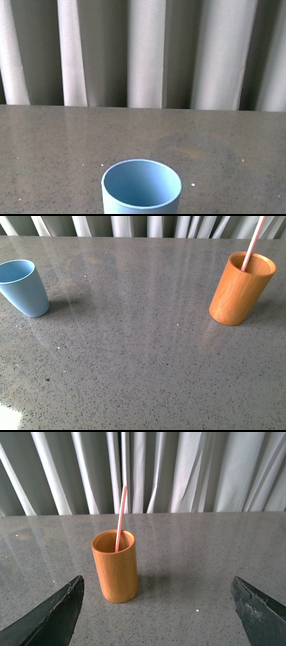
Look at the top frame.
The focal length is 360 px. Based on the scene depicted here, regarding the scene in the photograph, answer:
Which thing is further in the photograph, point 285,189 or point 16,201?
point 285,189

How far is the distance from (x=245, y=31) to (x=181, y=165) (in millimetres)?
274

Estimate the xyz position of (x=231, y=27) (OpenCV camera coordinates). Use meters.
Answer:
(0.153, -0.137, 0.670)

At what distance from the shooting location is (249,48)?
0.699 m

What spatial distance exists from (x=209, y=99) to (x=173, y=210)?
1.463 ft

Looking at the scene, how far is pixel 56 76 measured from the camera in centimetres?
74.3

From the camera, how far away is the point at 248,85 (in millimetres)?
767

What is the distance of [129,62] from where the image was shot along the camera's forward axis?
72.7 cm

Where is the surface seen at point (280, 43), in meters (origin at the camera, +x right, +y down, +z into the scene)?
(0.250, -0.114, 0.706)

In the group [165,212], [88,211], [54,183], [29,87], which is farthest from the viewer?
[29,87]

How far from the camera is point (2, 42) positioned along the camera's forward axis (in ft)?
2.181

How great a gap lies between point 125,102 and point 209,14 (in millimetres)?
243

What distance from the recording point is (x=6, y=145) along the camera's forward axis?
0.594 meters

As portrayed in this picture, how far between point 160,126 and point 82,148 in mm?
166

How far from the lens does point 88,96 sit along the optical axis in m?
0.729

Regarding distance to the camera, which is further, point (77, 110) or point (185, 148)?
point (77, 110)

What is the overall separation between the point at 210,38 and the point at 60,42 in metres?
0.277

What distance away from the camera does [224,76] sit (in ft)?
2.363

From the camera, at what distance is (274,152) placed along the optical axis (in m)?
0.618

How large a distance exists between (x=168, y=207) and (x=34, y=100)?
499 millimetres

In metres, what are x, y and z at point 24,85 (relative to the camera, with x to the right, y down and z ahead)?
(-0.239, -0.043, 0.711)

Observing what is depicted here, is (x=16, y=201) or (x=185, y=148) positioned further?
(x=185, y=148)

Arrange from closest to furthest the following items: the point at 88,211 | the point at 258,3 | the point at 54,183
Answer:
the point at 88,211 < the point at 54,183 < the point at 258,3
